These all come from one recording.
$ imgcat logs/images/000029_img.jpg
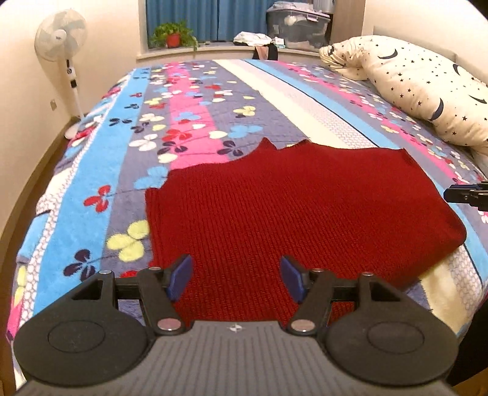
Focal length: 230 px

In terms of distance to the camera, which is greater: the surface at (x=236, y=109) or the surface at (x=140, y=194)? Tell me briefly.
The surface at (x=236, y=109), by depth.

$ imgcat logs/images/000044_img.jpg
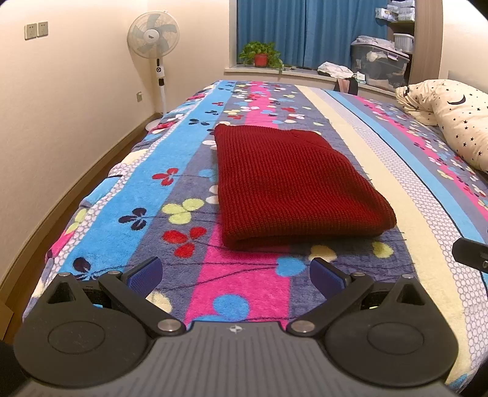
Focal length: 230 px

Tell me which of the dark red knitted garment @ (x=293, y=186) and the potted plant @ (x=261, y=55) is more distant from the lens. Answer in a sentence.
The potted plant is the more distant one.

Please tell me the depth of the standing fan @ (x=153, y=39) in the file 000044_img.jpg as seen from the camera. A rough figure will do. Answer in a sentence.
The depth is 137 centimetres.

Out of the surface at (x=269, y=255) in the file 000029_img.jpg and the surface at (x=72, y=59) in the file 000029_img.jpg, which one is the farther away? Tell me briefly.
Probably the surface at (x=72, y=59) in the file 000029_img.jpg.

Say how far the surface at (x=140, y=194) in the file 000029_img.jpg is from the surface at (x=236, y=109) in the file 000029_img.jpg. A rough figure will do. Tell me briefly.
Looks like 41 centimetres.

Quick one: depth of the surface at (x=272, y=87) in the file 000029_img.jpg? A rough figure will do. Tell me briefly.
83 centimetres, roughly.

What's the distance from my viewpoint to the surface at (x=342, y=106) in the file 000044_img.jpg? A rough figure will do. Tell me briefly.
Maybe 105 centimetres.

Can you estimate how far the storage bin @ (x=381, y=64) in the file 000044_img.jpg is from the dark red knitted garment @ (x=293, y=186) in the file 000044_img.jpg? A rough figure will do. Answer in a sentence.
My estimate is 231 centimetres.

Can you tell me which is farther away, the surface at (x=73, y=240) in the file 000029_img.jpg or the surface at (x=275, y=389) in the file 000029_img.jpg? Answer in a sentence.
The surface at (x=73, y=240) in the file 000029_img.jpg lies farther out.

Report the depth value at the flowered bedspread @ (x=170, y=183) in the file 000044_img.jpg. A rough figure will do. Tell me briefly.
Approximately 42 centimetres.

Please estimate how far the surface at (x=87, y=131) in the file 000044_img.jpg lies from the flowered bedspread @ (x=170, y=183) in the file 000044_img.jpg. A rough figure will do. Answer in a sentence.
That's roughly 125 centimetres.

